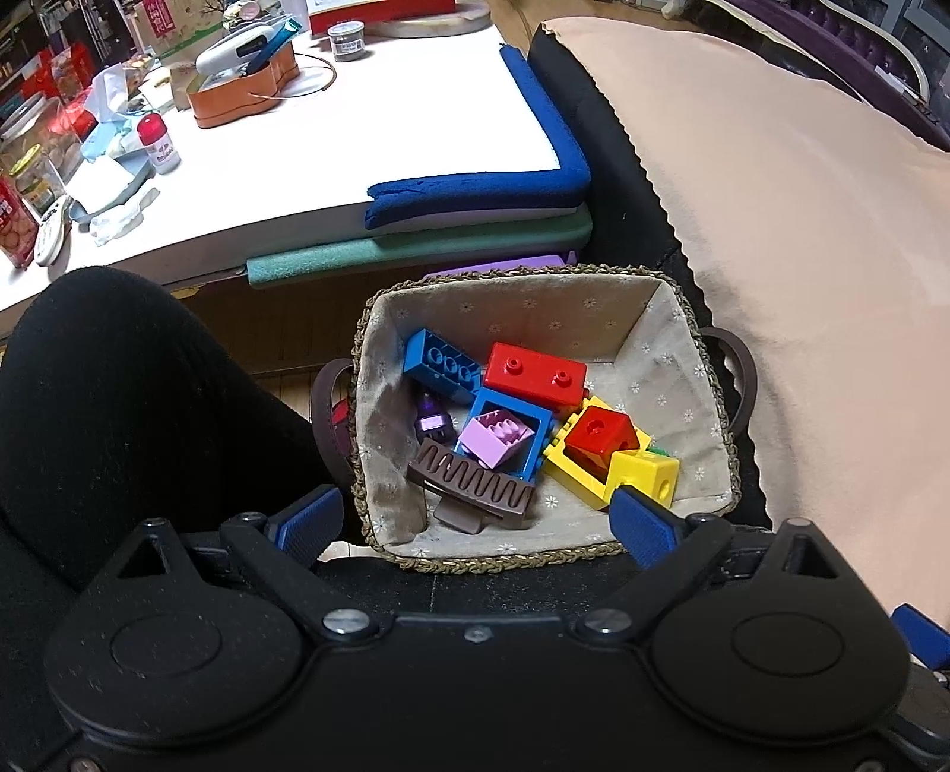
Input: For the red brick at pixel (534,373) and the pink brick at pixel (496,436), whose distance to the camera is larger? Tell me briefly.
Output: The red brick, by depth.
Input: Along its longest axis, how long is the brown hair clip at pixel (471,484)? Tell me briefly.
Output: It's 78 mm long.
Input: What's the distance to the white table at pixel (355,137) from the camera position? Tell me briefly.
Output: 409 mm, roughly.
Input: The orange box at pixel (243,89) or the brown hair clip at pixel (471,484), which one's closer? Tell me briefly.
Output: The brown hair clip is closer.
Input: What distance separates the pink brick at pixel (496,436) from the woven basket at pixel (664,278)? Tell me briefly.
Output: Straight line: 165 mm.
